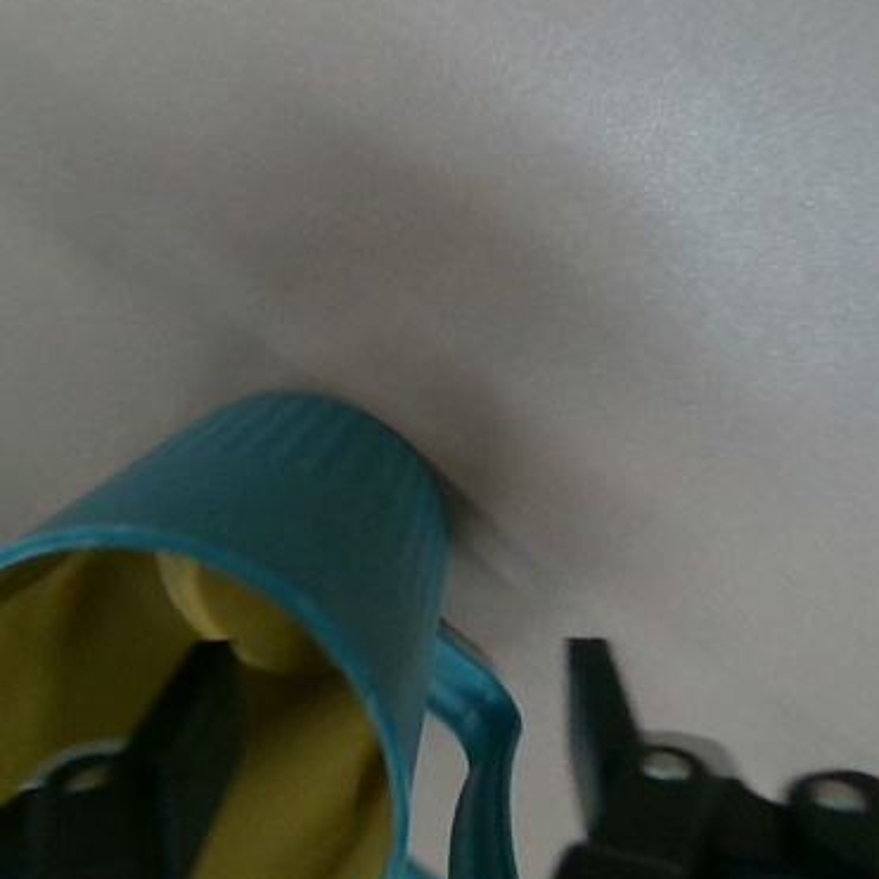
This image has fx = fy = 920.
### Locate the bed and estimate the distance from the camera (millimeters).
I can't find the bed in this picture.

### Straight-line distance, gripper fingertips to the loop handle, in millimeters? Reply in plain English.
From the fingertips, the distance to the loop handle comes to 44 mm.

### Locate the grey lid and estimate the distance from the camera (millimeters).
I can't answer that: there isn't a grey lid in the photo.

